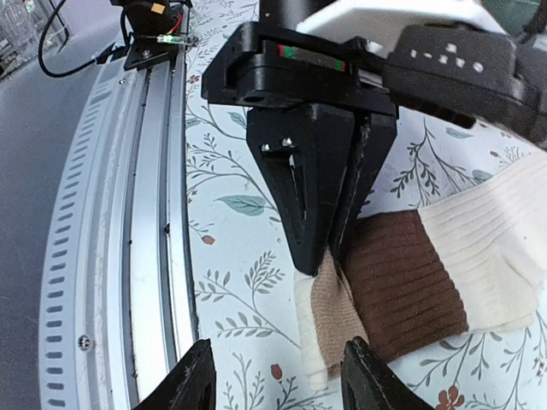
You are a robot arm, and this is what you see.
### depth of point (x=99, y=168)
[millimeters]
~220 millimeters

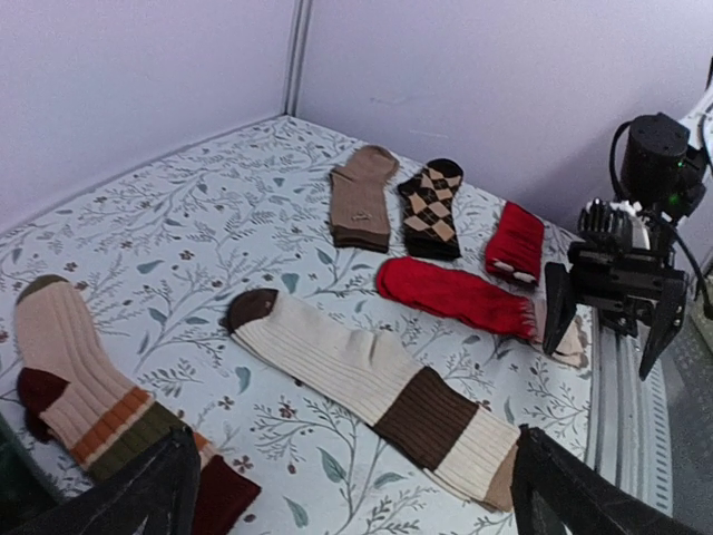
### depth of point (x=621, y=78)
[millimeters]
~516 millimeters

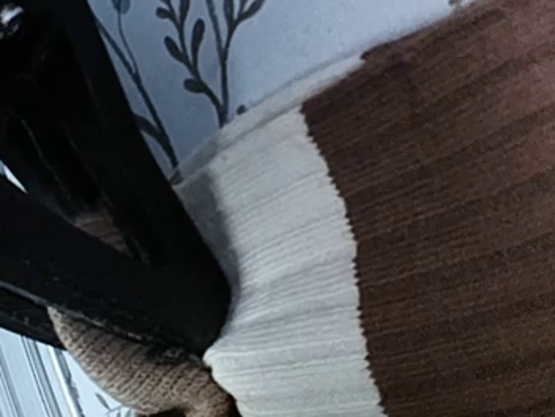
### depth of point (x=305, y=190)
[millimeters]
~82 millimeters

